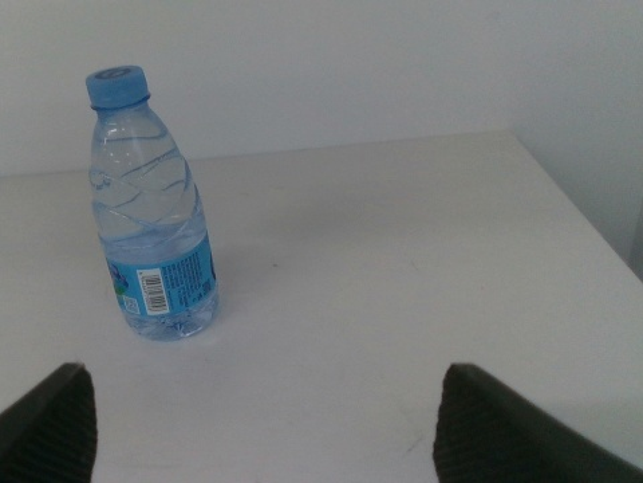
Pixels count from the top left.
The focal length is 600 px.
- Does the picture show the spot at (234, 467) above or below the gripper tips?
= below
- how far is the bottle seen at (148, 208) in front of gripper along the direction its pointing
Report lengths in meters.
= 0.224
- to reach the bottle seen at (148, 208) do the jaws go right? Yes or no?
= no
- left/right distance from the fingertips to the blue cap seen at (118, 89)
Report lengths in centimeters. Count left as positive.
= 6.8
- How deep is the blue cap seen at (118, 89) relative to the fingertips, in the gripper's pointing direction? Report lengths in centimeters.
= 22.2
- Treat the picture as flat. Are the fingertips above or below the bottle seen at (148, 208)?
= below
